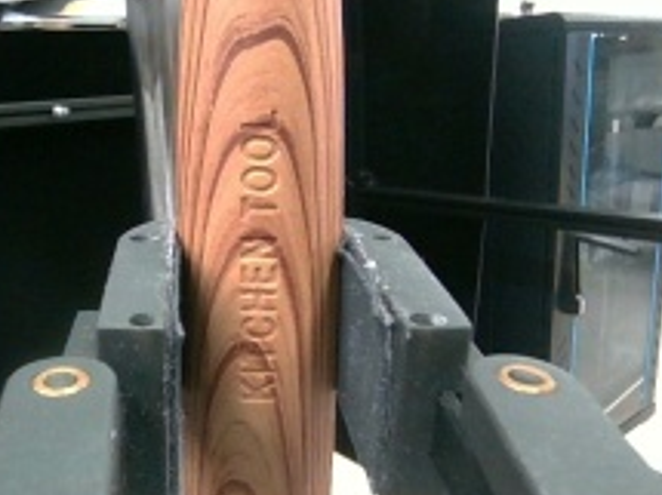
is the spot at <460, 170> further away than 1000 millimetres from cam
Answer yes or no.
yes

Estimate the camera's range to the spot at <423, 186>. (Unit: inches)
56.7 inches

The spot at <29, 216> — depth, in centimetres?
113.7 centimetres

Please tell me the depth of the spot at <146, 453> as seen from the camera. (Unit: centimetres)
7.6 centimetres

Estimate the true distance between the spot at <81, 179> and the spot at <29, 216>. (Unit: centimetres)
12.0 centimetres

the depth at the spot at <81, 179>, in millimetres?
1195 millimetres

